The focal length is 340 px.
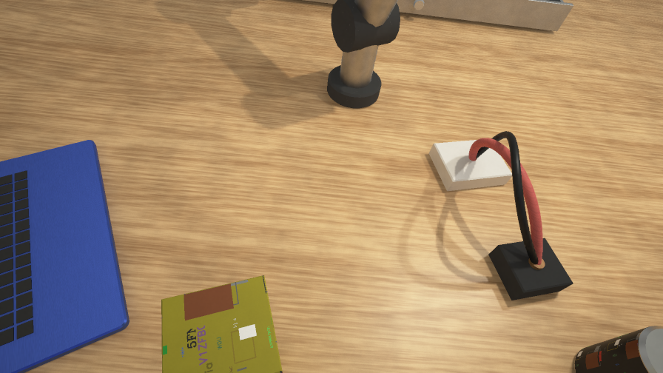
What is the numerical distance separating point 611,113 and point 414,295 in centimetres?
67.4

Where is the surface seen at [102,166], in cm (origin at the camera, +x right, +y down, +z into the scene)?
(-37.3, -3.3, 55.9)

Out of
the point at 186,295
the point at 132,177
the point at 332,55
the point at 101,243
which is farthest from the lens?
the point at 332,55

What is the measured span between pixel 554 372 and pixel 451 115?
47.9 centimetres

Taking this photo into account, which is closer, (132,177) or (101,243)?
(101,243)

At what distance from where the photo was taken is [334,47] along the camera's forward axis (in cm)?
82.8

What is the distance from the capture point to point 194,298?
249 mm

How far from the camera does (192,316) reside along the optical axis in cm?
24.1

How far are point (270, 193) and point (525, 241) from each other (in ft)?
1.224

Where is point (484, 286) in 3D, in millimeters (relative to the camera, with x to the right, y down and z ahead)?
(220, 145, 495)

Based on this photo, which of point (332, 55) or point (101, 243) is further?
point (332, 55)

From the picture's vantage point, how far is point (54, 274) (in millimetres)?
438

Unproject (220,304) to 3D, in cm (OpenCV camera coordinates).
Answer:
(-8.0, 8.5, 24.8)

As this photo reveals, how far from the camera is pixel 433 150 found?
622mm

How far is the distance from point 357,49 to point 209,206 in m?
0.371

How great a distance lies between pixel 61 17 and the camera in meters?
0.798

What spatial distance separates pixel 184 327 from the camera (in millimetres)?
236

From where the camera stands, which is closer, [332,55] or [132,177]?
[132,177]

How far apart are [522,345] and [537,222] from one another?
0.533 feet

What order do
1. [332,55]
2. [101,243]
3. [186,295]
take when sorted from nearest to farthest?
[186,295]
[101,243]
[332,55]

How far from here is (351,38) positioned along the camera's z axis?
585 millimetres

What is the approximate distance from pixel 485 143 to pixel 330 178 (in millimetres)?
250

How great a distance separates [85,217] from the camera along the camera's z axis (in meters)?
0.489
